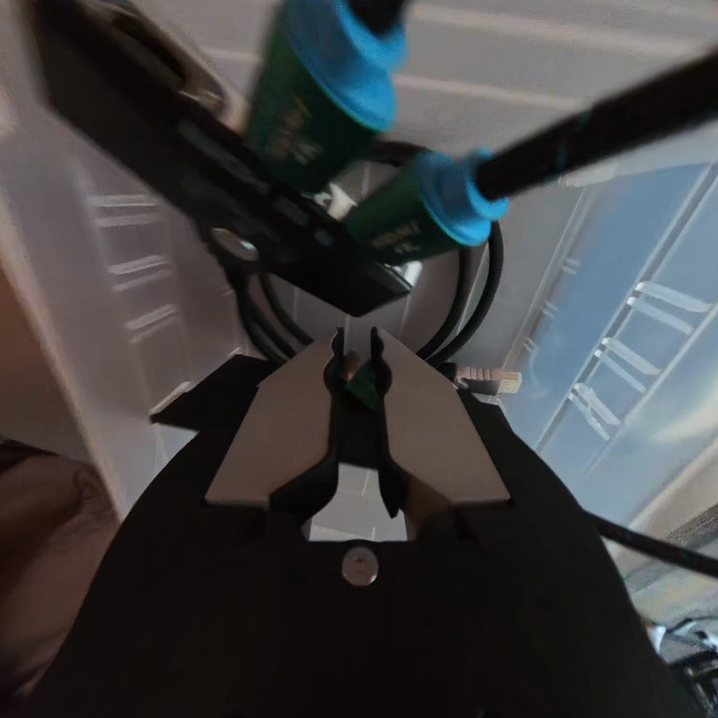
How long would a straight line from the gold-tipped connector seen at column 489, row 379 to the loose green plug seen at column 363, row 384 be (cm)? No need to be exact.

About 8 centimetres

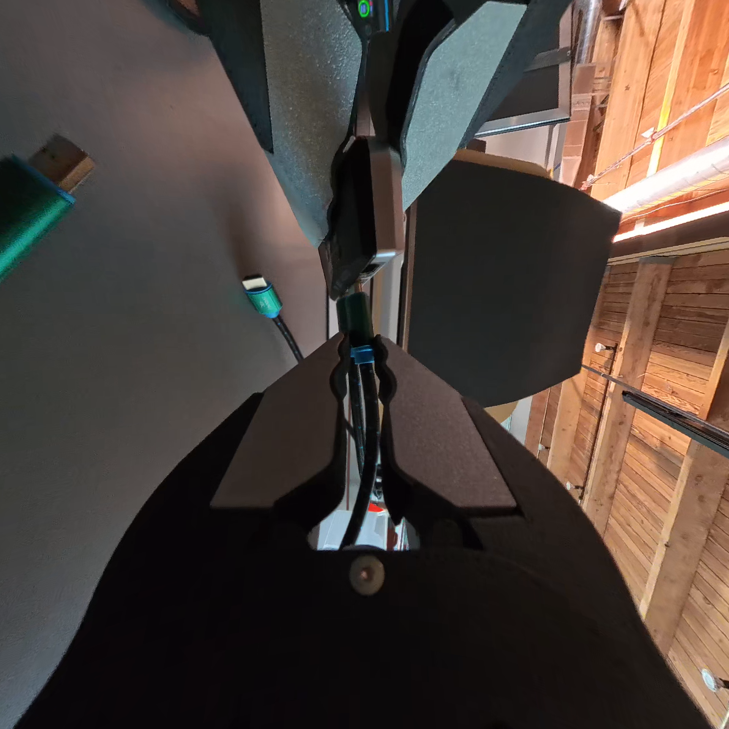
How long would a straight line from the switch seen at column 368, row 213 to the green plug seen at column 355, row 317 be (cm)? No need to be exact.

About 4 centimetres

